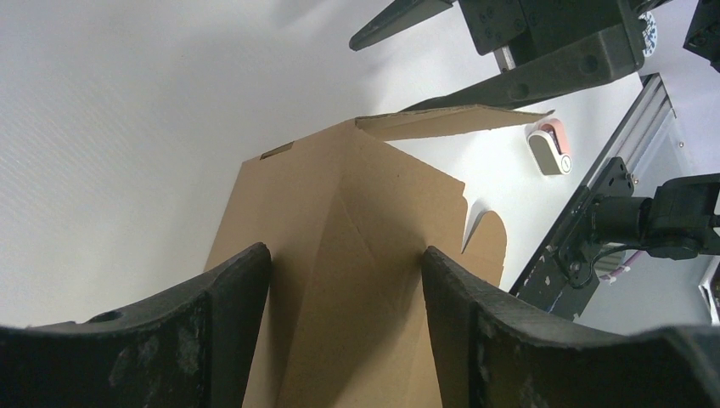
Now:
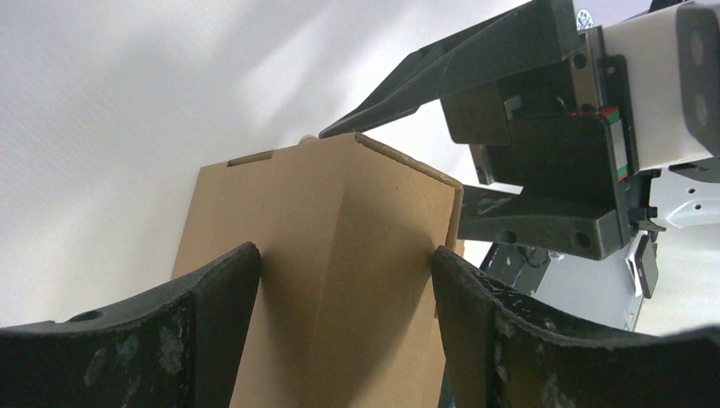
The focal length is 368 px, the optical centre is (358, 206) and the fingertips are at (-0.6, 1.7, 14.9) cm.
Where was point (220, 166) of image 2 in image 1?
[255, 159]
